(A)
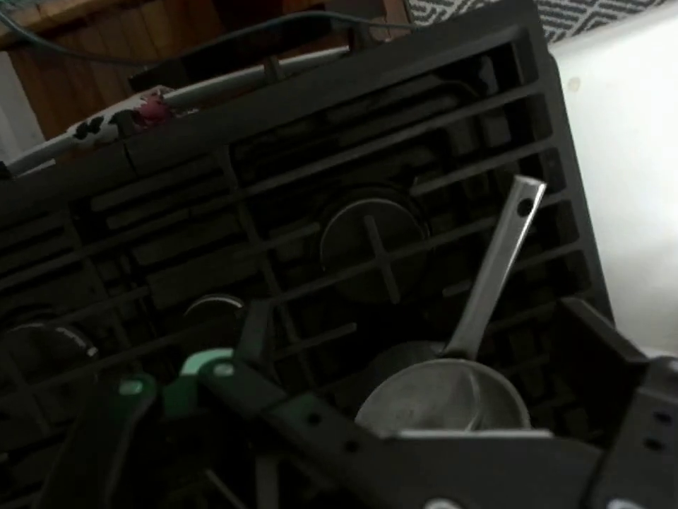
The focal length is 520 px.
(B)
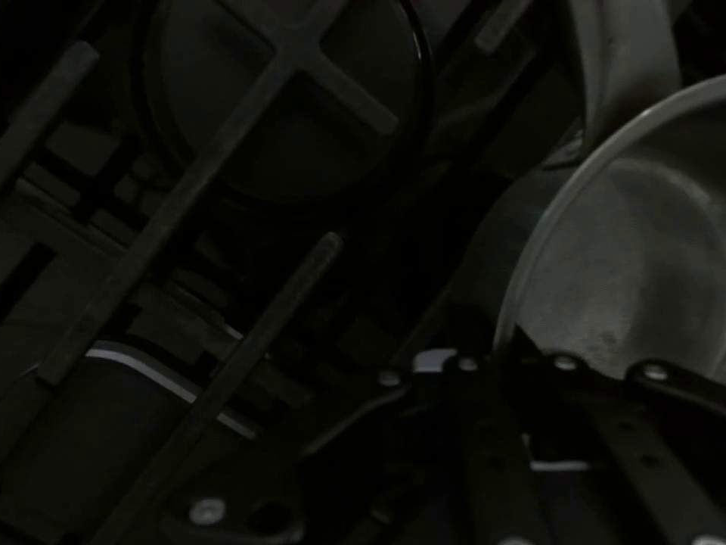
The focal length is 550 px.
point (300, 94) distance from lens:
8.2 inches.
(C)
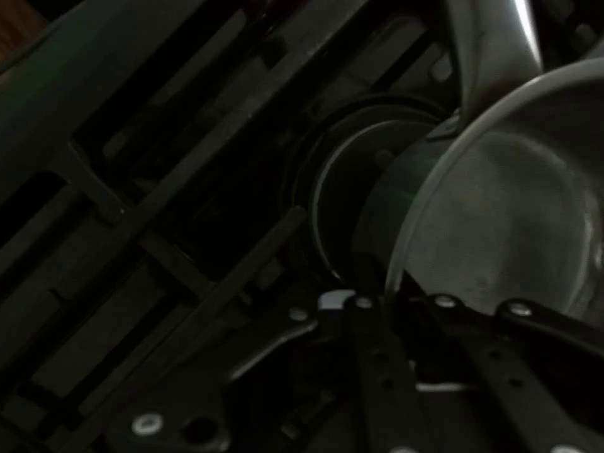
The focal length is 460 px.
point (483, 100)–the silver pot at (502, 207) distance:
3.6 inches.
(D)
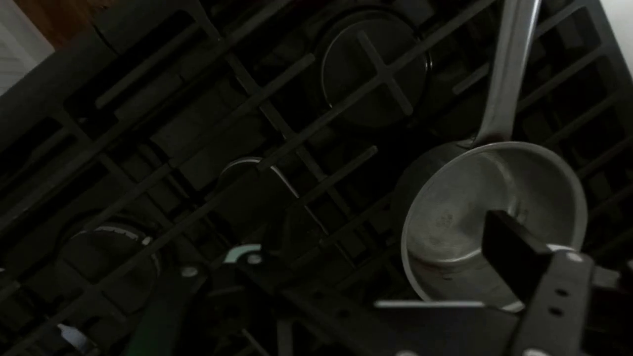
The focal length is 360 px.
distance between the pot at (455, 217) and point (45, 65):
15.6 inches.
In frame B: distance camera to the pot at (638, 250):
8.4 inches.
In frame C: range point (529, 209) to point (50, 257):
9.2 inches.
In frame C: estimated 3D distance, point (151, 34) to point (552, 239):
8.0 inches.
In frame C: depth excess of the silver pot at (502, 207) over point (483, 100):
3.1 inches.
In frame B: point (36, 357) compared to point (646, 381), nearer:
Point (646, 381).
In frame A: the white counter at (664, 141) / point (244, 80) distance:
17.0 inches.
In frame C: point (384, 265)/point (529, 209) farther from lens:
Point (529, 209).
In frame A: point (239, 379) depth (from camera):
4.4 inches.
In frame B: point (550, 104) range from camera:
9.1 inches.
